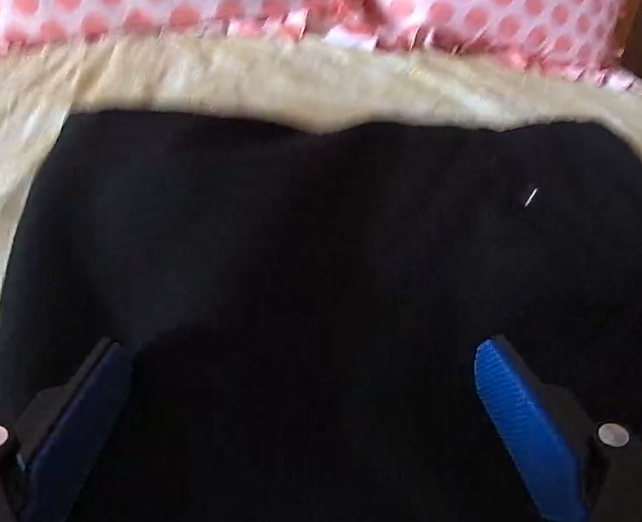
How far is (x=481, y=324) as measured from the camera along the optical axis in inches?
5.92

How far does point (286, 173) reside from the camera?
173 mm

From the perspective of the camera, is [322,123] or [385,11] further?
[385,11]

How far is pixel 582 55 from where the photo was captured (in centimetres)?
47.2

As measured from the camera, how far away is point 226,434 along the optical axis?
115mm

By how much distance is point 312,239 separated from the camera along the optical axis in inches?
6.22

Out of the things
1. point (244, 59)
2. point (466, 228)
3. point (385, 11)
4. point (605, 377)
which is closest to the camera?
point (605, 377)

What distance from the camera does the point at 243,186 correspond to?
16.6cm

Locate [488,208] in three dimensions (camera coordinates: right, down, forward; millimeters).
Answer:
(73, -22, 185)

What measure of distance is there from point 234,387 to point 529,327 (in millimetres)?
106

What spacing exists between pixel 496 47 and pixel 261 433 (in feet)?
1.65

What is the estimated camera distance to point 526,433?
3.43 inches

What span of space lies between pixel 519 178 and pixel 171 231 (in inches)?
6.30

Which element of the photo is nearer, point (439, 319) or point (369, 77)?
point (439, 319)

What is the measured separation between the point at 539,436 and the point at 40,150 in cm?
26.1

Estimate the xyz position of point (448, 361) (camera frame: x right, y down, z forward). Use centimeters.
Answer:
(4.1, 3.3, 14.0)

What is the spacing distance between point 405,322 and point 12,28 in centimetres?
43.9

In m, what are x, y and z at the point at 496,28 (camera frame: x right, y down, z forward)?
(0.204, -0.260, 0.437)

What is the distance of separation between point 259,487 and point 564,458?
0.07m

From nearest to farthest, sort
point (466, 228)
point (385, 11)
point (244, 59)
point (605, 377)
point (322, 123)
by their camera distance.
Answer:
point (605, 377) < point (466, 228) < point (322, 123) < point (244, 59) < point (385, 11)

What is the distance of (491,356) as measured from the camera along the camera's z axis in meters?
0.11

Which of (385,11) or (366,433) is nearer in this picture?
(366,433)

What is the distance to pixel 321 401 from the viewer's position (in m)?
0.13
